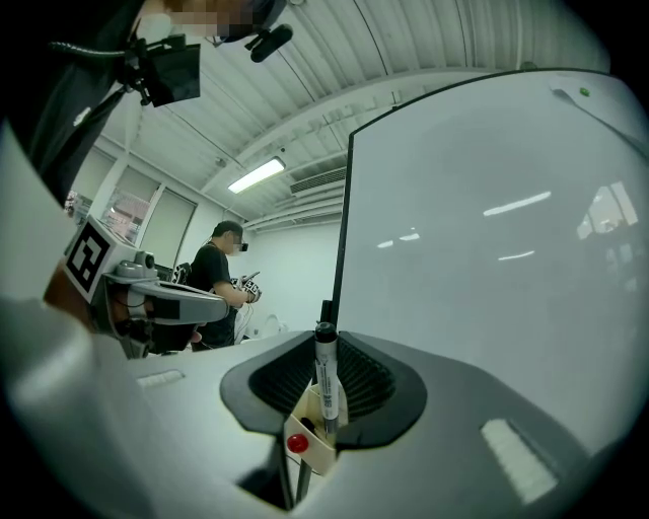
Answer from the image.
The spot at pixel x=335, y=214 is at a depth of 266 cm.
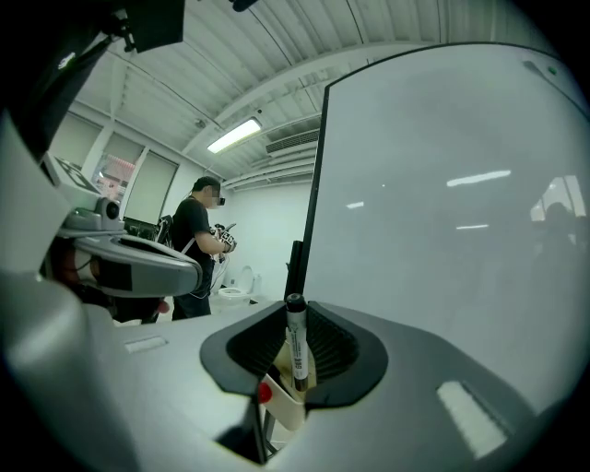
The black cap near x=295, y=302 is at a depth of 10 cm.
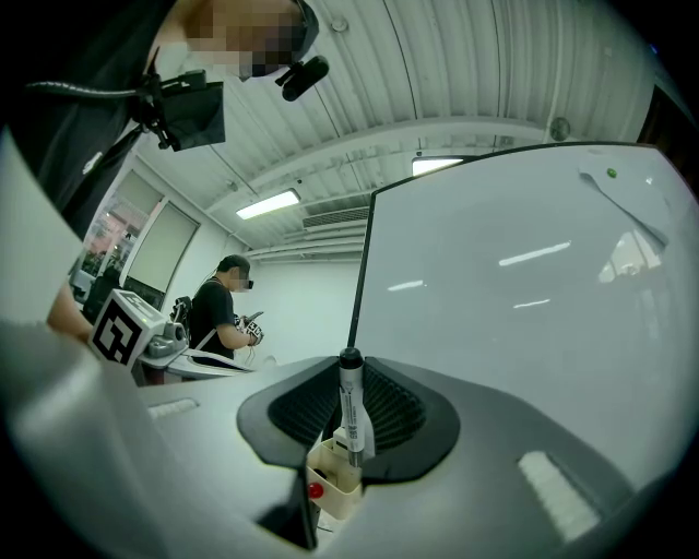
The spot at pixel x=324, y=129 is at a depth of 124 cm.
